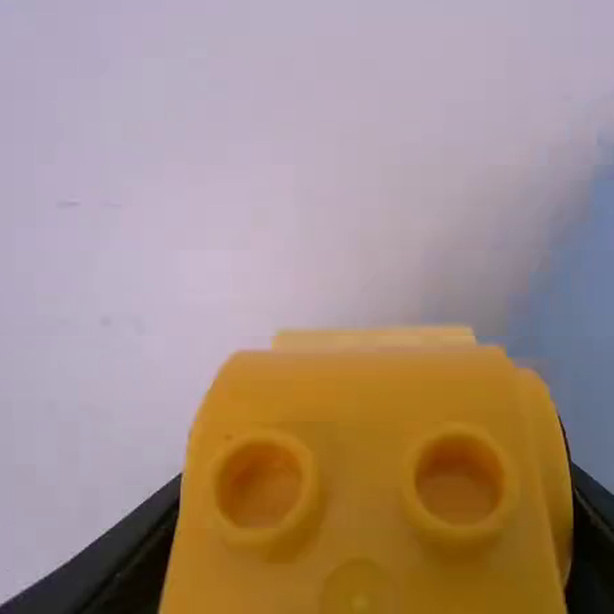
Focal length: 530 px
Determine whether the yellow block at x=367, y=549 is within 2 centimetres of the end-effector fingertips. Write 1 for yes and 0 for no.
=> 0
